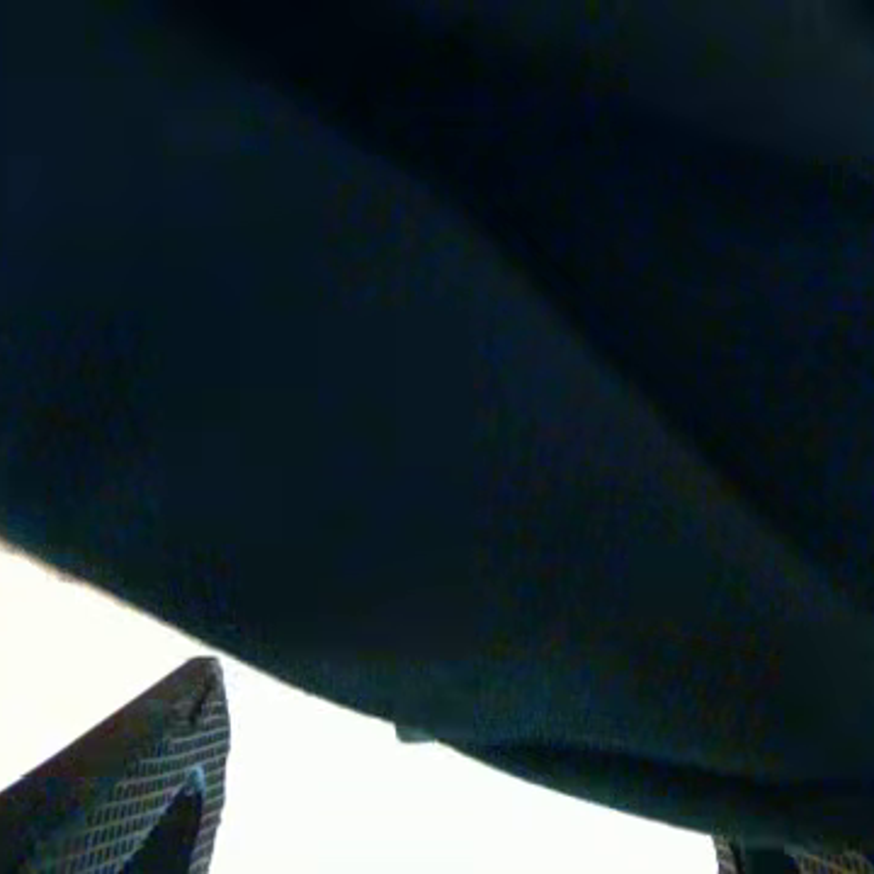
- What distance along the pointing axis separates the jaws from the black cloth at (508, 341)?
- Around 0.007 m forward.
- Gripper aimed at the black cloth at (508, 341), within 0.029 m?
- no
